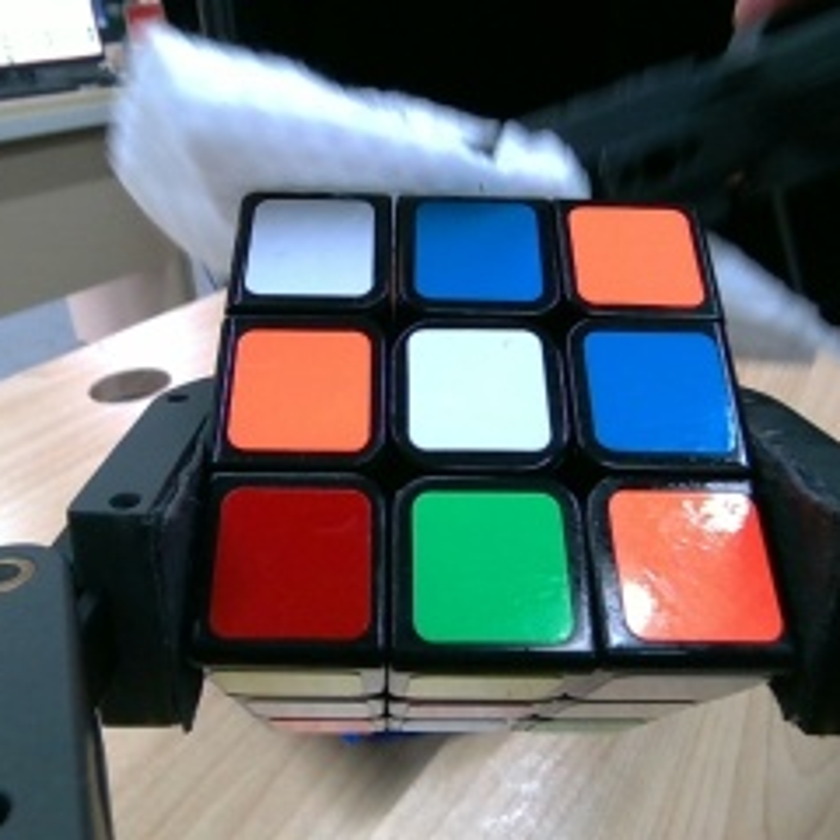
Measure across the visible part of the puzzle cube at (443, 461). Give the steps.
True span ≈ 6.0 cm
Edge pixels: (211, 461), (747, 461)
Span in pixels = 747 - 211 = 536 px
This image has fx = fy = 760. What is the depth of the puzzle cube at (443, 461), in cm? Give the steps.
Distance = focal length · true span / span in pixels = 760 · 6.0 / 536 = 8.5 cm
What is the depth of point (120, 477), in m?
0.08
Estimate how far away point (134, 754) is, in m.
0.23
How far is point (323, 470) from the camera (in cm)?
8.4
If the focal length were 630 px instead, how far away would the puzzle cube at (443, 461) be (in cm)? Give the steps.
Distance = focal length · true span / span in pixels = 630 · 6.0 / 536 = 7.1 cm
